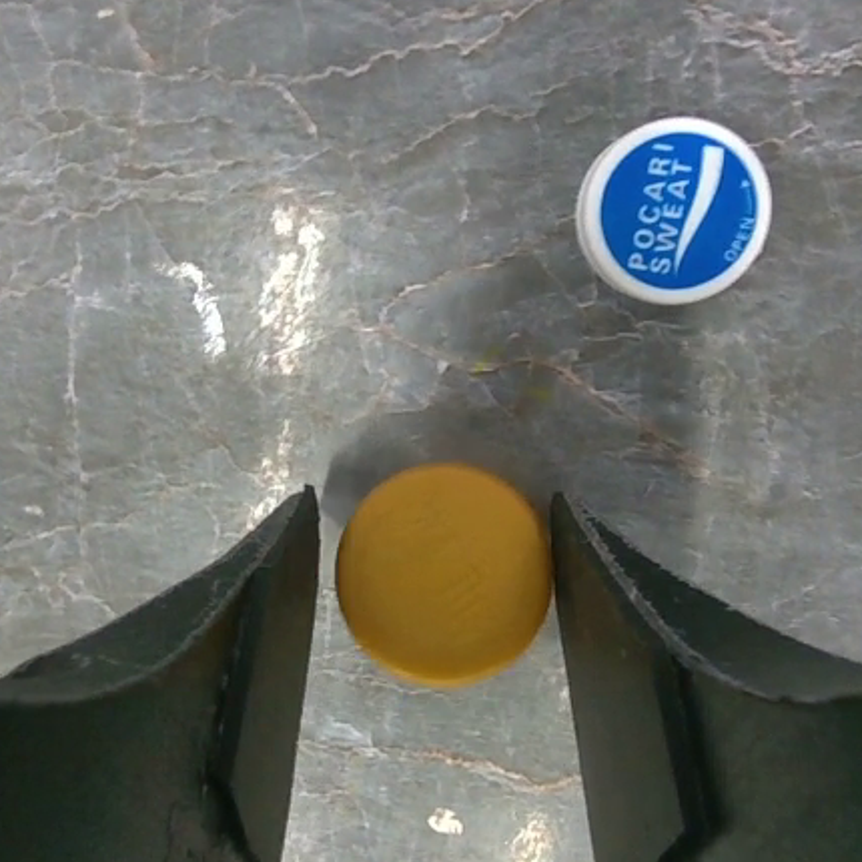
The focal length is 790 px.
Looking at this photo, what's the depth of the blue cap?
0.123 m
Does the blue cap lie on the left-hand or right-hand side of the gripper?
right
